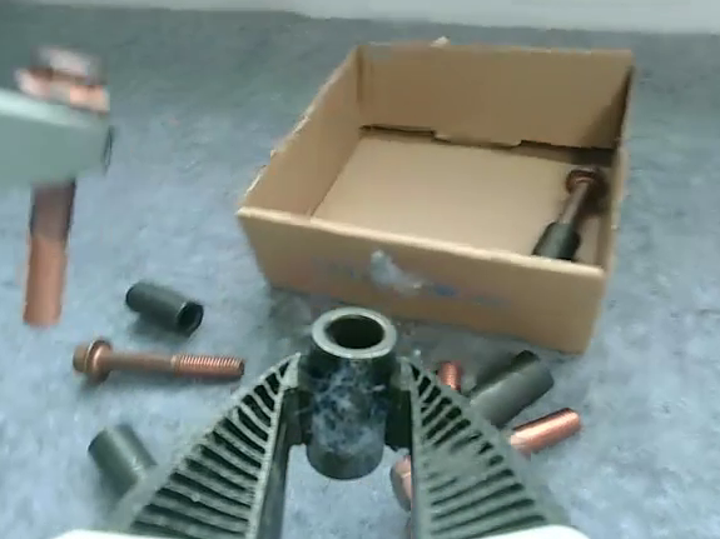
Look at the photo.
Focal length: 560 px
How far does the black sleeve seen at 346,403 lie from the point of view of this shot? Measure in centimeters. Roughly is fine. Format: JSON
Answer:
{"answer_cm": 11}
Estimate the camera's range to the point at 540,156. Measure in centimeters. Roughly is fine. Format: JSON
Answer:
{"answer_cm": 31}
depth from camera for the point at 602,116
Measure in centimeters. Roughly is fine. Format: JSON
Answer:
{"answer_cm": 29}
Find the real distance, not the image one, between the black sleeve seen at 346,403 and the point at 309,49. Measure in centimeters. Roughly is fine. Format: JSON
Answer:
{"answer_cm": 40}
